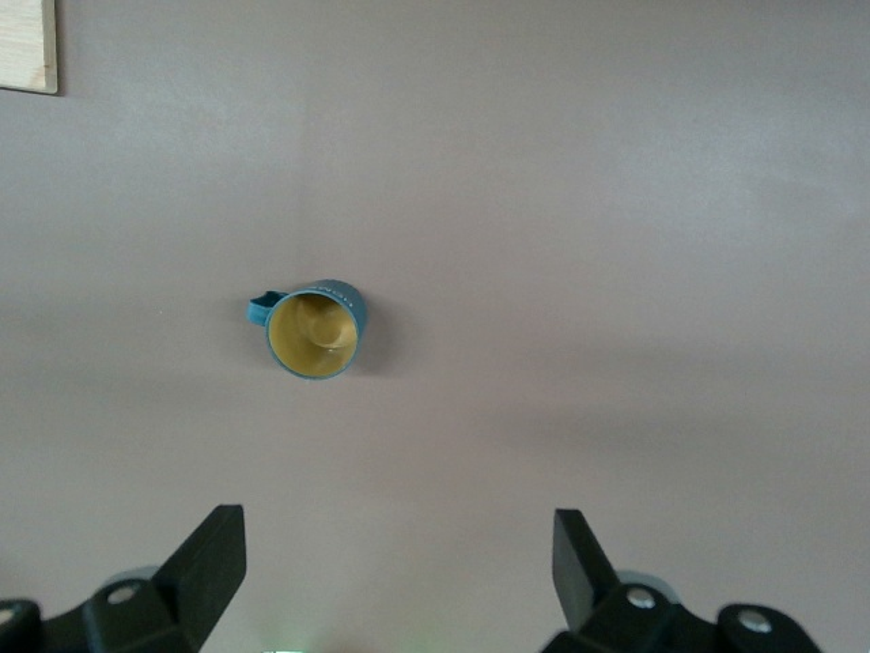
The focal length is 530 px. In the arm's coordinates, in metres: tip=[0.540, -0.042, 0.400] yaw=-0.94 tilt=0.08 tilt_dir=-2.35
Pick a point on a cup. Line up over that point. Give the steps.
Cup: pixel (316, 323)
Going straight down, the gripper lands at: (418, 309)
Offset right in the picture ≈ -0.108 m
Offset up in the picture ≈ -0.011 m
Picture right, in the arm's axes = (cos(yaw), sin(yaw)) = (cos(-0.94), sin(-0.94)) = (0.590, -0.808)
Picture up, in the arm's axes = (-sin(yaw), cos(yaw)) = (0.808, 0.590)
Move = offset right × picture right + offset up × picture up = -0.108 × (0.590, -0.808) + (-0.011) × (0.808, 0.590) = (-0.073, 0.081) m
Goal = tip + move = (0.540, -0.042) + (-0.073, 0.081) = (0.467, 0.039) m
Distance to move = √((-0.073)² + 0.081²) = 0.109 m
Lined up already (within 0.02 m)? 0.109 ≥ 0.02, so no
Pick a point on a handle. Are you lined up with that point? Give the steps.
Handle: pixel (261, 306)
Going straight down, the gripper lands at: (418, 309)
Offset right in the picture ≈ -0.140 m
Offset up in the picture ≈ 0.018 m
Picture right, in the arm's axes = (cos(yaw), sin(yaw)) = (cos(-0.94), sin(-0.94)) = (0.590, -0.808)
Picture up, in the arm's axes = (-sin(yaw), cos(yaw)) = (0.808, 0.590)
Move = offset right × picture right + offset up × picture up = -0.140 × (0.590, -0.808) + 0.018 × (0.808, 0.590) = (-0.068, 0.124) m
Goal = tip + move = (0.540, -0.042) + (-0.068, 0.124) = (0.472, 0.082) m
Distance to move = √((-0.068)² + 0.124²) = 0.141 m
Lined up (within 0.02 m)? 0.141 ≥ 0.02, so no
